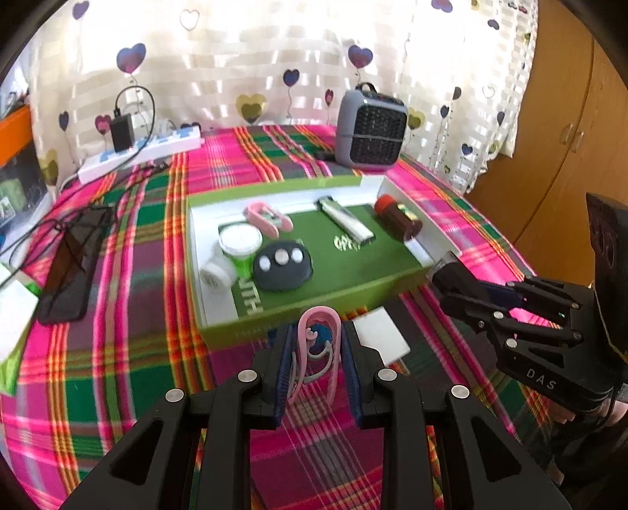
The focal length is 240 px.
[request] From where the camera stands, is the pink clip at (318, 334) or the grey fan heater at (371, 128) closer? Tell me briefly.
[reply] The nearer one is the pink clip.
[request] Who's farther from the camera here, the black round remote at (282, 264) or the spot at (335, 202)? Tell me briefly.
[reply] The spot at (335, 202) is the more distant one.
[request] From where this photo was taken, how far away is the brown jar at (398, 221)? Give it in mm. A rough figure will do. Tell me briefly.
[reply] Approximately 246 millimeters.
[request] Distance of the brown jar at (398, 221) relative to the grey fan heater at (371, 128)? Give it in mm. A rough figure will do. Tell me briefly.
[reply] ~169 millimeters
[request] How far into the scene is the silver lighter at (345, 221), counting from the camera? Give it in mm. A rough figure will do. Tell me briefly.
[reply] 249 millimeters from the camera.
